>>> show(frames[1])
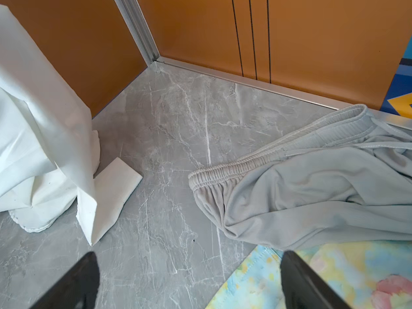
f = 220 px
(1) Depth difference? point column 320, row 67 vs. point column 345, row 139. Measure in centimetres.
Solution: 6.8 centimeters
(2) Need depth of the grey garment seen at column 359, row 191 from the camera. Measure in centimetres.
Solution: 28.1 centimeters
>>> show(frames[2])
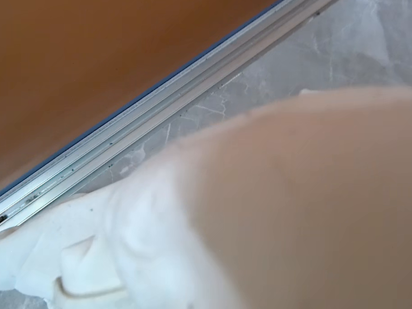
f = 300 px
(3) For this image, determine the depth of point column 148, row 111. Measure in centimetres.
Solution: 31.3 centimeters
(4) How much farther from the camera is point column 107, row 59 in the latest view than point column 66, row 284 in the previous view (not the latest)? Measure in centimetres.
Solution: 19.2 centimeters
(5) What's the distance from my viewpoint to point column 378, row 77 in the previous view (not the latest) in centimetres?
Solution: 36.8 centimeters
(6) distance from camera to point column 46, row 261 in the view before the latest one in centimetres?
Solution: 38.3 centimeters
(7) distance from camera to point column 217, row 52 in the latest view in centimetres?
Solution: 33.3 centimeters
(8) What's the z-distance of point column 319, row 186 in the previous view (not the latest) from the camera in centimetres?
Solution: 31.2 centimeters
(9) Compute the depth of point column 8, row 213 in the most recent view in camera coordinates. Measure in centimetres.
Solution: 29.1 centimeters
